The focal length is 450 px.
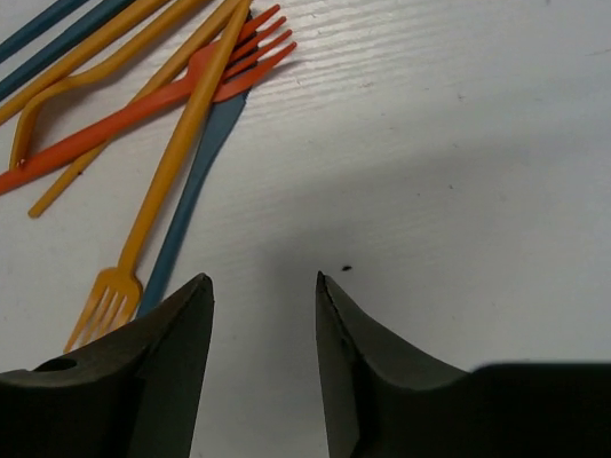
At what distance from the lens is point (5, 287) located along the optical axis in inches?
8.36

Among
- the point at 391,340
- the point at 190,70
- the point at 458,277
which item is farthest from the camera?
the point at 458,277

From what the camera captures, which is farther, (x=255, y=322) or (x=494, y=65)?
(x=255, y=322)

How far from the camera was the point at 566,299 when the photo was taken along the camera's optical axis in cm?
21.1

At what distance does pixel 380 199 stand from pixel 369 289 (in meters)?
0.04

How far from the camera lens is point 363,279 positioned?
21.0 cm

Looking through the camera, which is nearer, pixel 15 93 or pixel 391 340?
pixel 391 340

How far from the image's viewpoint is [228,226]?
8.07 inches

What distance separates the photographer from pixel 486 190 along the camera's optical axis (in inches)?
7.88

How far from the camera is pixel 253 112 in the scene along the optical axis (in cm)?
19.4

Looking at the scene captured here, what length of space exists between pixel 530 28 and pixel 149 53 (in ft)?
0.52

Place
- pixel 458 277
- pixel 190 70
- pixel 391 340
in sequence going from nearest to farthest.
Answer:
pixel 391 340
pixel 190 70
pixel 458 277

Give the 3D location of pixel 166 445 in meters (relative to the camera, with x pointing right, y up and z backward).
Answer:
(-0.028, -0.044, -0.088)

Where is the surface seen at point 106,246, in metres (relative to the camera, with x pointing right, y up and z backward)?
(-0.094, -0.008, -0.207)

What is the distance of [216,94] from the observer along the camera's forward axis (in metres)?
0.19

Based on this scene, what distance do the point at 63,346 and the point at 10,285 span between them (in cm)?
4.0

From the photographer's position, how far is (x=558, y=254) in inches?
8.11

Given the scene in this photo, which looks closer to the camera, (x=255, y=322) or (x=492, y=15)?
(x=492, y=15)

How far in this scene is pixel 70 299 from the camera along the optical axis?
213mm

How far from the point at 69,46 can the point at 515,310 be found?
0.23 meters

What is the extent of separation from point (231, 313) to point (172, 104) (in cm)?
9.9

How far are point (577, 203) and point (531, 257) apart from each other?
0.098ft

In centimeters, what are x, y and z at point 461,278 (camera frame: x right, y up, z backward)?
(7.2, -2.3, -20.9)
